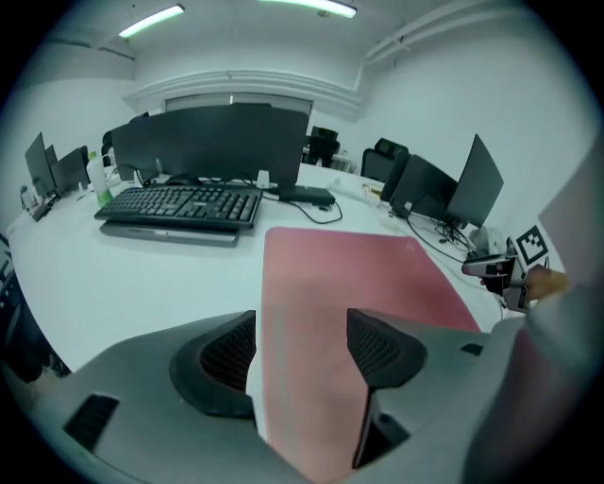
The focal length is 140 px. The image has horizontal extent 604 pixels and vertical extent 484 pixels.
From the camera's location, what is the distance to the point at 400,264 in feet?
0.931

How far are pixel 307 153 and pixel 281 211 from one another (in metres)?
2.630

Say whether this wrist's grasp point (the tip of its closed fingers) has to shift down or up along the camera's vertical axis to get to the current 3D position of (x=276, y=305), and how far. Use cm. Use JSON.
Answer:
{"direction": "down", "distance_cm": 3.1}

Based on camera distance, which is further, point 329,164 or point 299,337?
point 329,164

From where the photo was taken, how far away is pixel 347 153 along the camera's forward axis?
2.973 m

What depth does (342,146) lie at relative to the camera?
291.6cm

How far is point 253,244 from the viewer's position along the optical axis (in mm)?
248

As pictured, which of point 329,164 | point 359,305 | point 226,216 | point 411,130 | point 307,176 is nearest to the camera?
point 359,305

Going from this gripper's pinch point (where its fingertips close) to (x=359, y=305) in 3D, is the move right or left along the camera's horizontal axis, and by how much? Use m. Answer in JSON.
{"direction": "right", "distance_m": 0.075}

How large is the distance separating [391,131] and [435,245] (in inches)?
88.77

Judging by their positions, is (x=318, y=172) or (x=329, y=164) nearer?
(x=318, y=172)

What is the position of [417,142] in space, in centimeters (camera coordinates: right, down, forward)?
(140.7, -121.2, 124.8)

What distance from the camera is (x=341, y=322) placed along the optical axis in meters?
0.168

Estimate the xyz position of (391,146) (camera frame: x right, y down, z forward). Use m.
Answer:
(0.909, -0.969, 1.169)

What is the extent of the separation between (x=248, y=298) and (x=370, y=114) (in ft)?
11.175

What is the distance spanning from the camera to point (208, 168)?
0.385 meters

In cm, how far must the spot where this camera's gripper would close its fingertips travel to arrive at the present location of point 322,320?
7.7

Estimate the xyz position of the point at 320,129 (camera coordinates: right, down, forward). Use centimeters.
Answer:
(28.6, -185.7, 199.2)

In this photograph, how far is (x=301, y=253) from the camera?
0.254 m

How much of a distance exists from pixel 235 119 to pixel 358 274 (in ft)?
1.655

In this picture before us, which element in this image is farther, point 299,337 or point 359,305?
point 359,305

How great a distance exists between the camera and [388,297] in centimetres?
21.0

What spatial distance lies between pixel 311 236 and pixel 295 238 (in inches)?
1.43

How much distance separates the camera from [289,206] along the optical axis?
38.9 centimetres

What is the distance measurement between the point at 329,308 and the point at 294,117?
47.5cm

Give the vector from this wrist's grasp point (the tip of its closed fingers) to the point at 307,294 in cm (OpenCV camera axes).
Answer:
(-0.2, 2.3, 8.3)

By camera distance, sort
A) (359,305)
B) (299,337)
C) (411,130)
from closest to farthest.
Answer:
(299,337)
(359,305)
(411,130)
